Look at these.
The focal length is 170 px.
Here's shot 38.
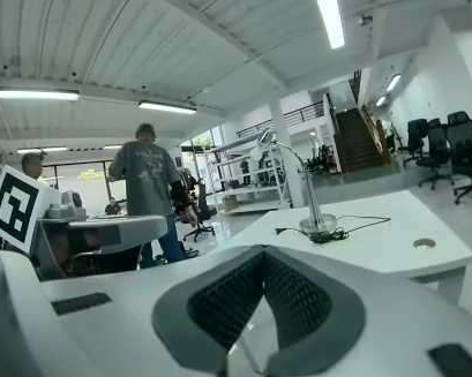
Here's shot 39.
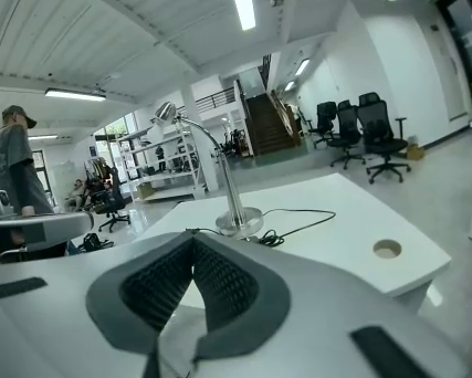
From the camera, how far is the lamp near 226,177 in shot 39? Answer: 0.5 meters
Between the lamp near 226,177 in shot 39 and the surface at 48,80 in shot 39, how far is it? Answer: 3.5 meters
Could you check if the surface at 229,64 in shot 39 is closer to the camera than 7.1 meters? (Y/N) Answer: Y
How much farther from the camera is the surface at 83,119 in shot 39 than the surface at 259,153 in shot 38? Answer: 2.6 meters
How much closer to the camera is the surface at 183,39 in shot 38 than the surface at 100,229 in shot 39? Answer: 0.8 meters
